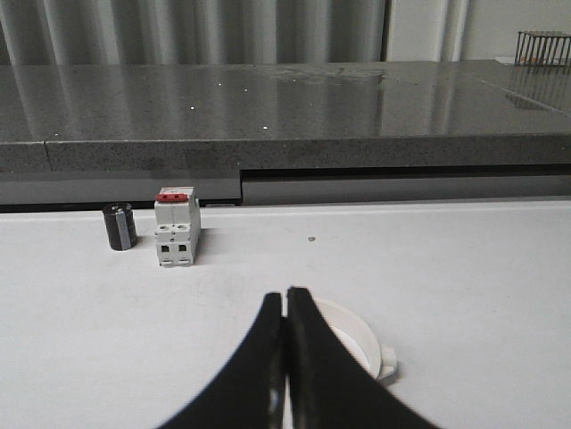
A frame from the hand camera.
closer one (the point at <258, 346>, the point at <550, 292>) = point at <258, 346>
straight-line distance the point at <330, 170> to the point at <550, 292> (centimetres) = 29
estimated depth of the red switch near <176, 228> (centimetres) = 45
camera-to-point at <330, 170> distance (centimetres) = 61
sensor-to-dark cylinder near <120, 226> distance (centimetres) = 48
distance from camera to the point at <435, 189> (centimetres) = 60
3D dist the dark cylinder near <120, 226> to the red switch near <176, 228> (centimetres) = 7
